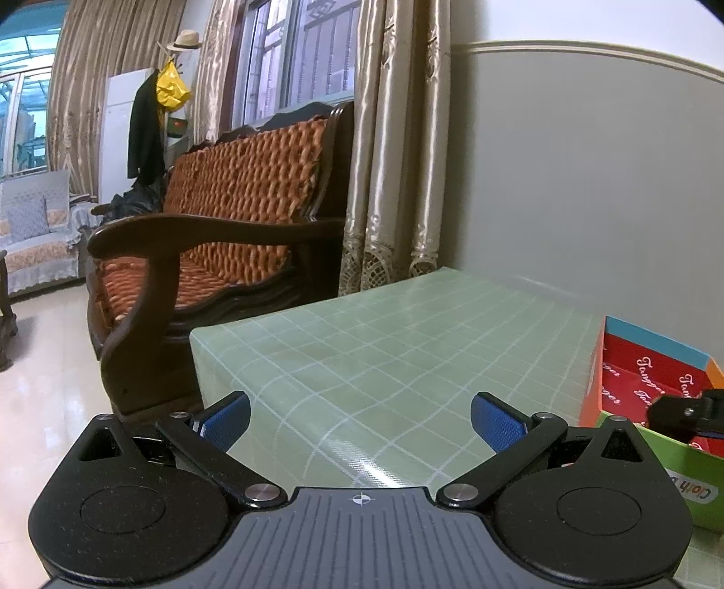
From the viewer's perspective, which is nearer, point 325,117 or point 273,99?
point 325,117

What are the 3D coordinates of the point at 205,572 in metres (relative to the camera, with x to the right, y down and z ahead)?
(-0.024, 0.040, 0.037)

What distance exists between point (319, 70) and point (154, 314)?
127.3 cm

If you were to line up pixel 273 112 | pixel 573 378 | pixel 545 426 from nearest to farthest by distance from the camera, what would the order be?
pixel 545 426, pixel 573 378, pixel 273 112

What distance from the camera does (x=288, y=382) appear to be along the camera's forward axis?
0.266 metres

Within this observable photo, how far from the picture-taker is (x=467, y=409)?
250mm

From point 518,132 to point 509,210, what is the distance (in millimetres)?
170

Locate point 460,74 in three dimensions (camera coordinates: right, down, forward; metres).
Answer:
(0.233, -0.556, 0.623)

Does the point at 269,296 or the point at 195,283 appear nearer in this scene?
the point at 269,296

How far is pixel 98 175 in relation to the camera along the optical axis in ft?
6.321

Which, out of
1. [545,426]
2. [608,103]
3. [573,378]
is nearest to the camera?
[545,426]

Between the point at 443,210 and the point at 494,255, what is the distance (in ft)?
0.537

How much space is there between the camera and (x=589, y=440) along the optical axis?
0.076 meters

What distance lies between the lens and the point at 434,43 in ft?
1.817

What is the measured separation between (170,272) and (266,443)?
45.0 cm

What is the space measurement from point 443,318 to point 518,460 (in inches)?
14.30

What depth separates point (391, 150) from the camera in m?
0.638

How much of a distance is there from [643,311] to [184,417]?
68.9 centimetres

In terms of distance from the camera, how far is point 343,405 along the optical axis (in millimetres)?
244

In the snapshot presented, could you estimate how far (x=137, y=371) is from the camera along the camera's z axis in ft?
1.787

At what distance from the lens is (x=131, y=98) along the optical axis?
6.111 ft

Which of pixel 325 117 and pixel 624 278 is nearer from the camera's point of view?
pixel 624 278

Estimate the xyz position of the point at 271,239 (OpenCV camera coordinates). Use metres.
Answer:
(-0.180, -0.149, 0.659)
